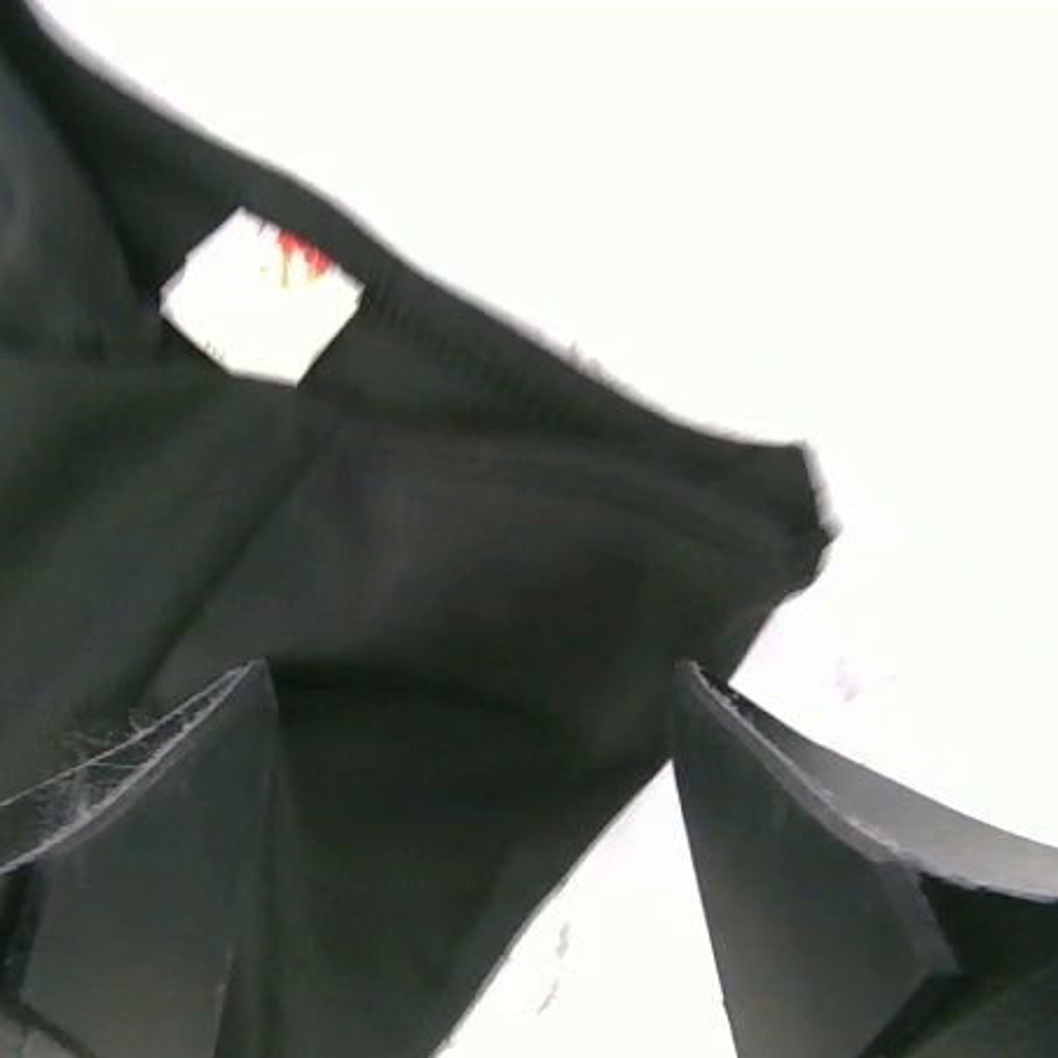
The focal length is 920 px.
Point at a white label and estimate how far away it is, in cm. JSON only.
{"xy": [258, 298], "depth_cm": 17.4}
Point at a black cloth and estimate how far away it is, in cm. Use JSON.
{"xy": [24, 525], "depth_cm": 17.3}
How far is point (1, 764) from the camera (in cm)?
17.4
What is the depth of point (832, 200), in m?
0.169
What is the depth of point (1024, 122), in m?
0.167
